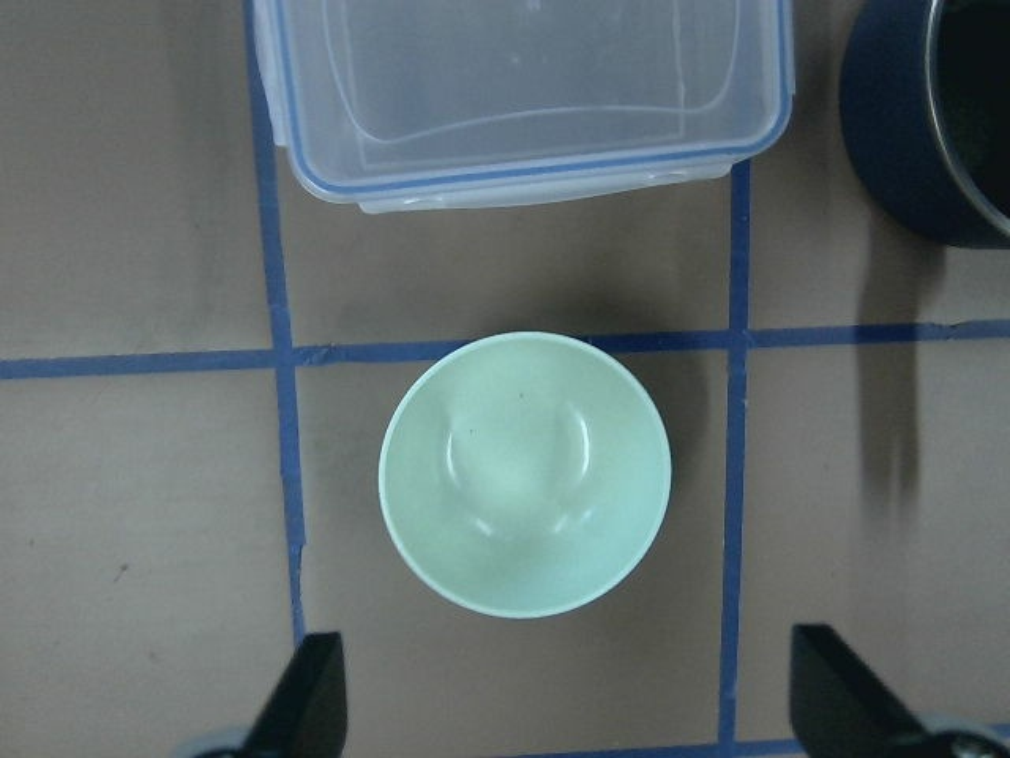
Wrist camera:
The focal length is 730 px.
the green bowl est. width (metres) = 0.135
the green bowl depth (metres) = 0.392
